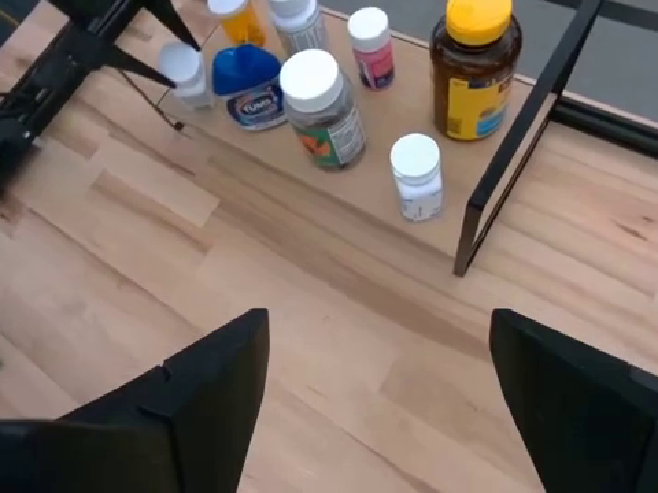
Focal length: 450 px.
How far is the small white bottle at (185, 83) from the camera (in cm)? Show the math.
True size ≈ 7.1 cm
Endpoints: (175, 43), (193, 109)
Apparent size = sqrt((193 - 175)^2 + (109 - 43)^2) = 68 px
Depth = focal length * true size / apparent size = 450 * 7.1 / 68 = 47.0 cm
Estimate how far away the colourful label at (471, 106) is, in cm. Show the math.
True size ≈ 5.1 cm
Endpoints: (448, 106), (505, 106)
Apparent size = 505 - 448 = 57 px
Depth = focal length * true size / apparent size = 450 * 5.1 / 57 = 40.3 cm
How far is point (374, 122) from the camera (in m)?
0.473
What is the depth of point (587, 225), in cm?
44.1
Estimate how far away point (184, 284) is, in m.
0.506
